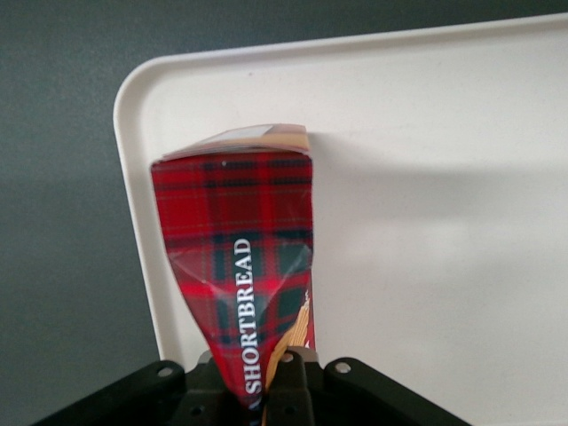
Along the viewing direction, how far away is the surface at (x=64, y=214)? -> About 8.2in
distance from camera to the surface at (x=121, y=98)? -> About 7.4in
Give the depth of the surface at (x=203, y=368) relative to the camera. -> About 4.4in
What's the depth of the surface at (x=233, y=67) in this frame? -> About 7.4in
At what distance from the camera does the surface at (x=224, y=283) appear? -> About 3.5in
Please estimate how far the surface at (x=64, y=214) lies from the surface at (x=213, y=306). -> About 6.6in
Depth order question: does the surface at (x=213, y=306) come after the surface at (x=503, y=206) going away from the camera? Write 1 for yes and 0 for no. -> 0
